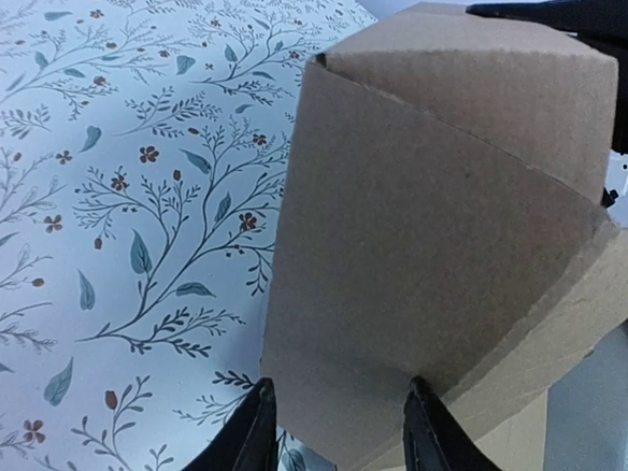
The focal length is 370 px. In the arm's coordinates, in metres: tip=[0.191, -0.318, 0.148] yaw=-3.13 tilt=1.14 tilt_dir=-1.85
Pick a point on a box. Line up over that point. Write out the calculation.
Box: pixel (510, 267)
Where the gripper would land: (215, 410)
Gap right in the image ~ 0.004 m
Gap up in the image ~ 0.018 m
Image right, in the arm's axes = (cos(yaw), sin(yaw)) = (cos(-3.13), sin(-3.13)) = (-1.000, -0.012)
Image up, in the arm's axes = (-sin(yaw), cos(yaw)) = (0.012, -1.000)
Move = gap right * image right + gap up * image up = 0.004 * (-1.000, -0.012) + 0.018 * (0.012, -1.000) = (-0.004, -0.018) m
Goal = tip + move = (0.191, -0.318) + (-0.004, -0.018) = (0.187, -0.336) m
Length of the move = sqrt((-0.004)**2 + (-0.018)**2) = 0.018 m
Lined up to begin with (within 0.02 m)? 0.018 < 0.02, so yes
